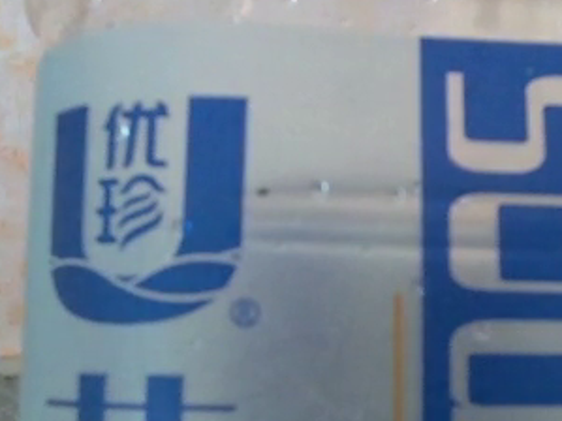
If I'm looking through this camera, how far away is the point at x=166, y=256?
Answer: 4.9 centimetres
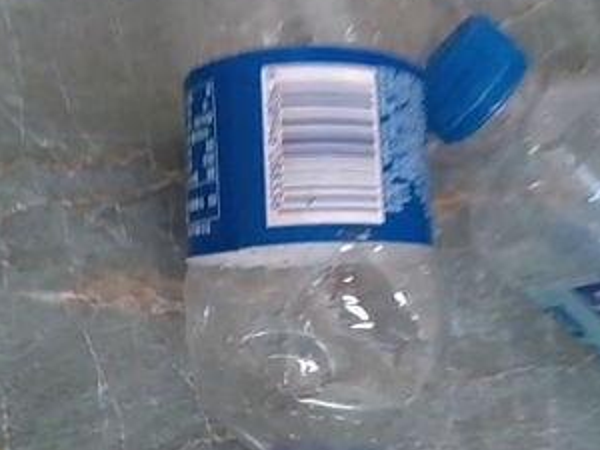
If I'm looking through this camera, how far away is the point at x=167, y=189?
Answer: 20.4 centimetres
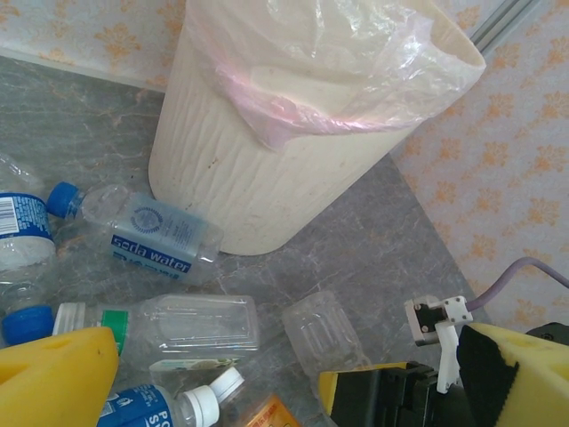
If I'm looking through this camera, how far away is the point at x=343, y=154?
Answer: 29.3 centimetres
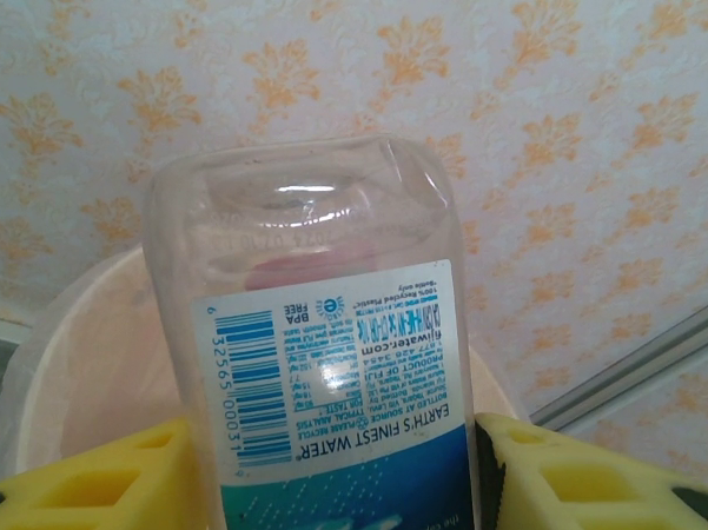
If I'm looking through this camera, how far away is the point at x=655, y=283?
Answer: 52.1 centimetres
